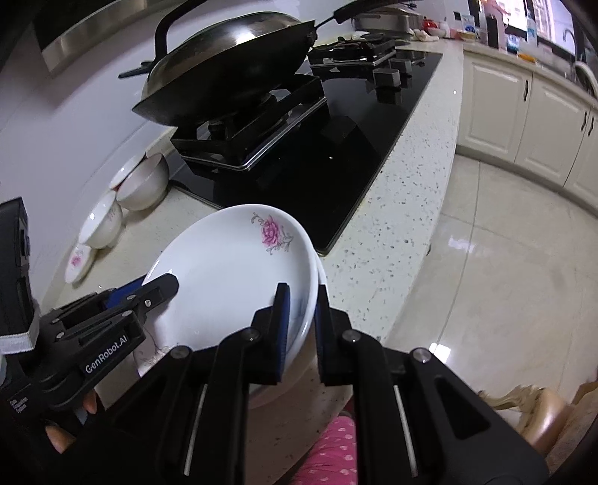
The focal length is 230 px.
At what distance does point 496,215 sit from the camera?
0.904 meters

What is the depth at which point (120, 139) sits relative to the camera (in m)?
0.350

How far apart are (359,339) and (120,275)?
1.101ft

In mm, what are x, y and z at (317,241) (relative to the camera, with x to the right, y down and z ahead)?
(13, 0, 187)

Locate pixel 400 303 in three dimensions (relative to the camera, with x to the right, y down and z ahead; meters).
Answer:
(0.067, 0.042, 0.142)

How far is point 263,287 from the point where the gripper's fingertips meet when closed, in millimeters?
44

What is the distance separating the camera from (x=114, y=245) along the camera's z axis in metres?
0.301

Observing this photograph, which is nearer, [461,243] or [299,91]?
[299,91]

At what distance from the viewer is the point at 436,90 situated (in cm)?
29.2

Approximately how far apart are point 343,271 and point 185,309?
0.444 feet

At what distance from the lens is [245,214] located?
17.5cm

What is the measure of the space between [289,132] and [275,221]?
0.634 feet

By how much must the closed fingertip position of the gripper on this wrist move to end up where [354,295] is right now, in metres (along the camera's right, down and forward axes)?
(0.036, 0.001, 0.027)

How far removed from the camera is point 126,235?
30.7 cm

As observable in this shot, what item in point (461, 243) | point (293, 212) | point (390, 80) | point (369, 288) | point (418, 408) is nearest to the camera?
point (418, 408)

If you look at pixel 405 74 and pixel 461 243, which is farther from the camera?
pixel 461 243

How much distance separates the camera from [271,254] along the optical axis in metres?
0.167

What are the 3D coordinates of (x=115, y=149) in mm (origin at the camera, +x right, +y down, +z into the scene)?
(-414, -204, 351)

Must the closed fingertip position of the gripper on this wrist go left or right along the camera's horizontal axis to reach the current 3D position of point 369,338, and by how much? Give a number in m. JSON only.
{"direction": "right", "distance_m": 0.024}

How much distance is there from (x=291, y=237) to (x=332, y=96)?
31.5 cm

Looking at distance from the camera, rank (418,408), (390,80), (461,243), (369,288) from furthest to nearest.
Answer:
(461,243), (390,80), (369,288), (418,408)

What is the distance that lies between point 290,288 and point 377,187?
126 millimetres

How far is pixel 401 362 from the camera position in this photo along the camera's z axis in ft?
0.232

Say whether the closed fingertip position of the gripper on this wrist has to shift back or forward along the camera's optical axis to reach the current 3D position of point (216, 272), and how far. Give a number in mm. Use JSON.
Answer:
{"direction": "forward", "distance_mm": 51}

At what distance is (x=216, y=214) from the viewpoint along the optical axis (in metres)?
0.182

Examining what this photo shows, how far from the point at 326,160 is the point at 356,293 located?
0.152 m

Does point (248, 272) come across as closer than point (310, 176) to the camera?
Yes
